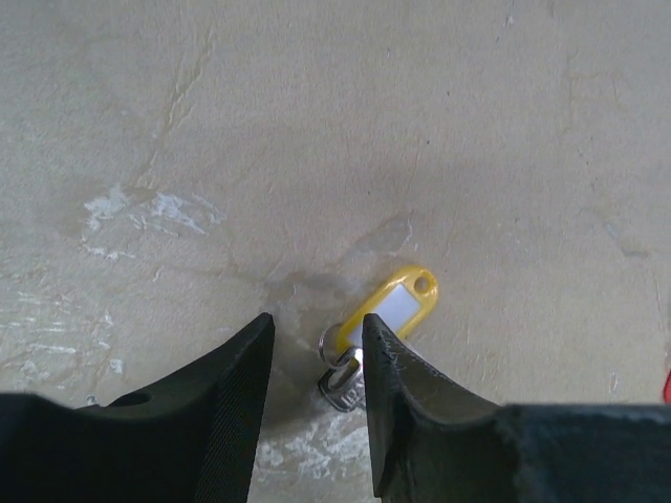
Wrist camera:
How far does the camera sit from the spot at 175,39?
5.8 inches

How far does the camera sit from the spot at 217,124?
5.9 inches

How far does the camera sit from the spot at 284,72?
6.1 inches

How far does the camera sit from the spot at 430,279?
6.6 inches

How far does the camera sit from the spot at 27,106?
5.3 inches

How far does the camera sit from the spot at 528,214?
7.2 inches

